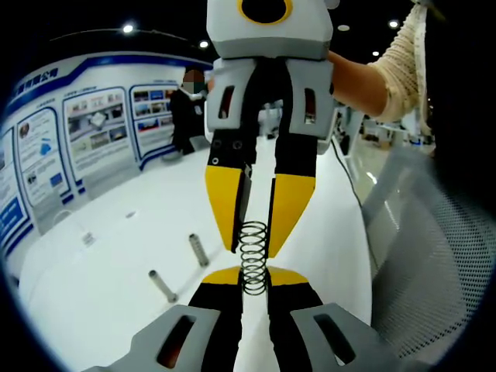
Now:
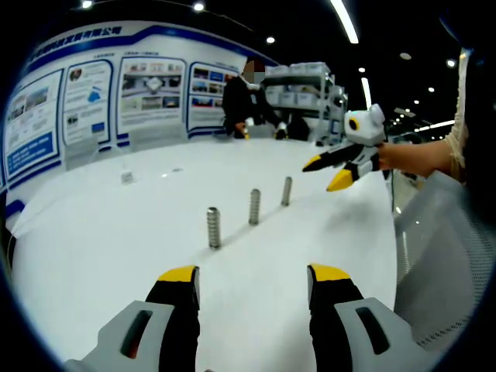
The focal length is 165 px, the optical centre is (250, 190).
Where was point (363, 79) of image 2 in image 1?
hidden
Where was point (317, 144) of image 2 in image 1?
[268, 137]
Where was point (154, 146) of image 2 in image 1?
[110, 188]
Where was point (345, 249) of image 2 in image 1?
[305, 268]
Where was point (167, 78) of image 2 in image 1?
[109, 110]
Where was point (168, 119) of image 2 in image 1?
[119, 152]
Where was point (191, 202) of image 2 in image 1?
[145, 253]
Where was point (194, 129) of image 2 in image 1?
[146, 155]
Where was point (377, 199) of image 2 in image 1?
[339, 191]
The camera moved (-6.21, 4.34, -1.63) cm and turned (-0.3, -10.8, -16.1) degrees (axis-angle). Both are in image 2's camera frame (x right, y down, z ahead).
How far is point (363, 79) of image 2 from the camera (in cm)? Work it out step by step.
Same point in image 1: hidden, so can't triangulate
Estimated depth ≈ 305.1 cm
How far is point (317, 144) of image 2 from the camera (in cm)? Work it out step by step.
Same point in image 1: (268, 137)
Lens distortion: too large to triangulate
Estimated depth ≈ 139.9 cm
